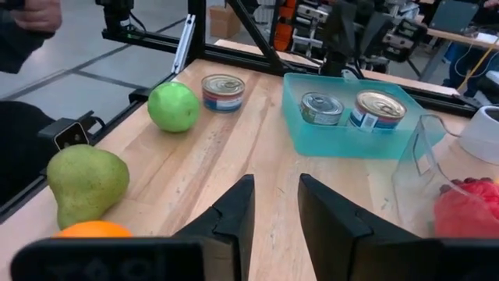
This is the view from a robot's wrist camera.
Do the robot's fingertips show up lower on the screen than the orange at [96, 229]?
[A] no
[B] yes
[A]
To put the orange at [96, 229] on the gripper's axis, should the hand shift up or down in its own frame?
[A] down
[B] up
[A]
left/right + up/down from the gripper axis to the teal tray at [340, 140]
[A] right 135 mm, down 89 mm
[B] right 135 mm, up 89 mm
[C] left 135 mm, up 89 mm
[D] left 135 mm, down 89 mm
[A]
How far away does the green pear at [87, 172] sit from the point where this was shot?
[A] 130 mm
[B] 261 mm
[B]
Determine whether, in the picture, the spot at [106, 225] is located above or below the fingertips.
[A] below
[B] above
[A]
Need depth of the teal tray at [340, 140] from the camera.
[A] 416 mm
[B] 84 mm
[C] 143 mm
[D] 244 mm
[A]
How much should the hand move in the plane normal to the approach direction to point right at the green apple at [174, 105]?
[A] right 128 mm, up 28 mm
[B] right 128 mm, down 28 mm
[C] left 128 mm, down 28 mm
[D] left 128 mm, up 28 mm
[C]
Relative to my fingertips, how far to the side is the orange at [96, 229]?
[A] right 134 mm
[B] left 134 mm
[B]
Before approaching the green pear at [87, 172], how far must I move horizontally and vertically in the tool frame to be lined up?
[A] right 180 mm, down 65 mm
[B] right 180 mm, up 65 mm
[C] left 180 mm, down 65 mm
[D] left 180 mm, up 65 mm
[C]
